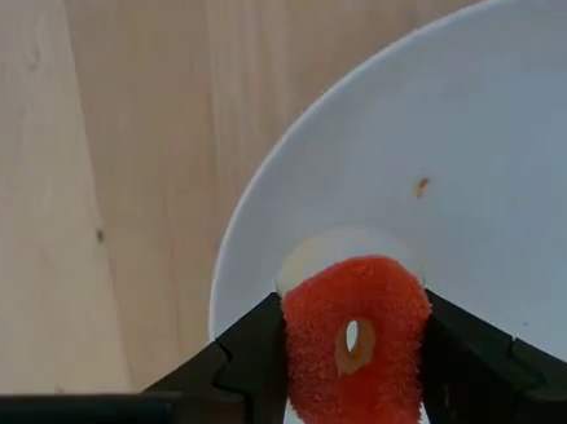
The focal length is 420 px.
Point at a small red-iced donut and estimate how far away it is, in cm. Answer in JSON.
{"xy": [352, 385], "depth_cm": 8.8}
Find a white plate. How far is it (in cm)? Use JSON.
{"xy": [519, 105], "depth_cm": 10.1}
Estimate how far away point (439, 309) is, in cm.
8.9
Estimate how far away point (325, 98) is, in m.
0.102
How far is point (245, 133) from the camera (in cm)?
12.8
